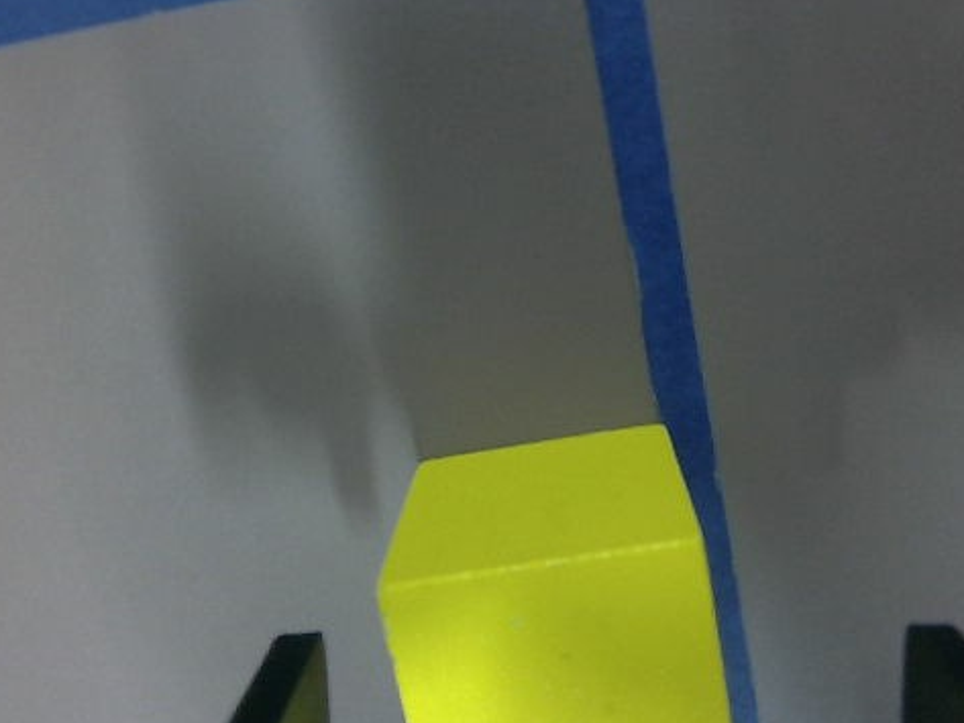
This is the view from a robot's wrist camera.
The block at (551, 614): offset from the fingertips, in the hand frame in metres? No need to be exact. 0.01 meters to the left / 0.01 meters up / 0.02 meters back
